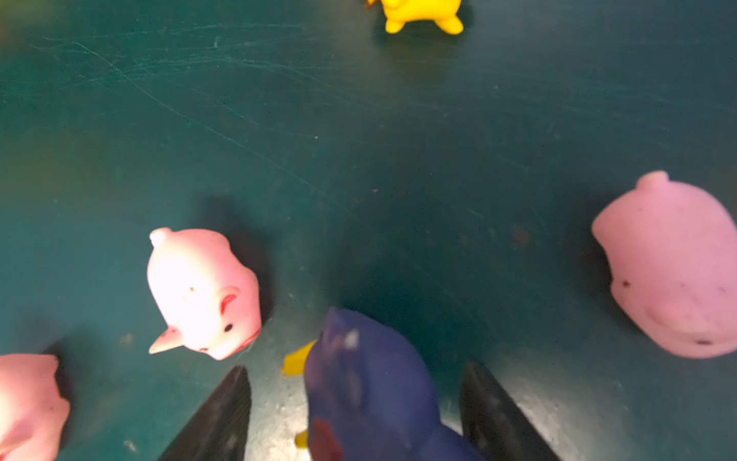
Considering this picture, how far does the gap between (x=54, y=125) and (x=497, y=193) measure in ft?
0.681

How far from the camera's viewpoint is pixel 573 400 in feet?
0.413

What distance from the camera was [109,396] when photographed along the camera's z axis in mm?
148

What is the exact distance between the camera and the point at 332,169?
0.136 meters

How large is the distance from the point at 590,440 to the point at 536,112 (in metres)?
0.104

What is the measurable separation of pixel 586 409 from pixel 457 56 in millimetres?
123

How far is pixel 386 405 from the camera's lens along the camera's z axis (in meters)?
0.075

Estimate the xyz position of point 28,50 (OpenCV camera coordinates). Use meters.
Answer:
(-0.178, -0.087, 0.158)

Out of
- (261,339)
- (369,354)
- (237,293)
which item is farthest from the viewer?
(261,339)

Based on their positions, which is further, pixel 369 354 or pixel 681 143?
pixel 681 143

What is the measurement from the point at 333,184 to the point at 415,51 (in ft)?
0.195

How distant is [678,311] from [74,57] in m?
0.256

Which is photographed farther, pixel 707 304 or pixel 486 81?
pixel 486 81

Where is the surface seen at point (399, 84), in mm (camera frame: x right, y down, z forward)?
(12, -55, 134)

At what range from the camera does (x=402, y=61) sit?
0.133m

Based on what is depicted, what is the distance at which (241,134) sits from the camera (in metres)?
0.142

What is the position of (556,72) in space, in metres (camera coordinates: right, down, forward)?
(0.069, -0.055, 0.126)

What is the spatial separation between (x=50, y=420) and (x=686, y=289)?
222 mm

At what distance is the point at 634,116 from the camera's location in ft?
0.404

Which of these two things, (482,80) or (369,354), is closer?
(369,354)

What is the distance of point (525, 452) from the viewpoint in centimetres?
7.3

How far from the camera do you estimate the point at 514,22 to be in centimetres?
12.8

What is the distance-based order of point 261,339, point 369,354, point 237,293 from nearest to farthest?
point 369,354
point 237,293
point 261,339
